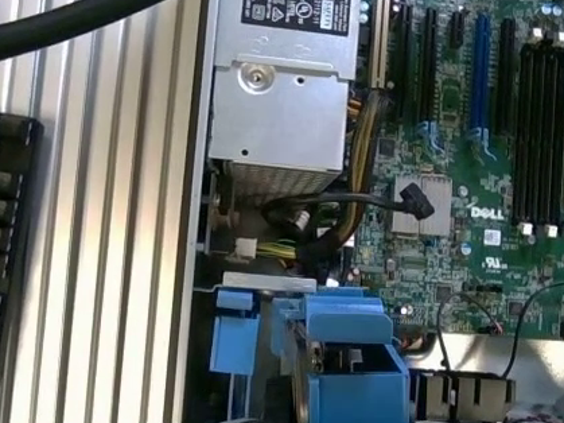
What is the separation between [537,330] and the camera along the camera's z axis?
15.91 inches

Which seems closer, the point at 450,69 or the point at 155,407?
the point at 155,407

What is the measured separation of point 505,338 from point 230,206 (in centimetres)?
24.9

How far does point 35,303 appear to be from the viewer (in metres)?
0.39

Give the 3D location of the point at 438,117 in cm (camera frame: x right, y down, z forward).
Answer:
(12.1, -7.2, 41.5)

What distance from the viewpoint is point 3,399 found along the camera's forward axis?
383mm

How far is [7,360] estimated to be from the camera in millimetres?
387

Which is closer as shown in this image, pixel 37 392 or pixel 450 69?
pixel 37 392

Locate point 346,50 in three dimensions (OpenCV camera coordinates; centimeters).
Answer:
(3.1, -7.6, 25.7)

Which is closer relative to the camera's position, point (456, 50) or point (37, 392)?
point (37, 392)

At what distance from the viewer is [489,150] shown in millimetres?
414

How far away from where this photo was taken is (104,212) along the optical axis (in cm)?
40.4

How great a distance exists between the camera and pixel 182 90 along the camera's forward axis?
42.0cm

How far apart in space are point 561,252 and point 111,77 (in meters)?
0.38

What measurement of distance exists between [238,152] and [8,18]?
28.0 cm

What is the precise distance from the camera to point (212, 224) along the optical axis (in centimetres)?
27.3

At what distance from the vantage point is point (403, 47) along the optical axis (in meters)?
0.41

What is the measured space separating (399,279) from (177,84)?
0.748ft

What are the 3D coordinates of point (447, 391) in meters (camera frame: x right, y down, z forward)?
(0.102, 0.111, 0.318)

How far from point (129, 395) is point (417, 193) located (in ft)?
0.84

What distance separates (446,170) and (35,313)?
0.33 metres
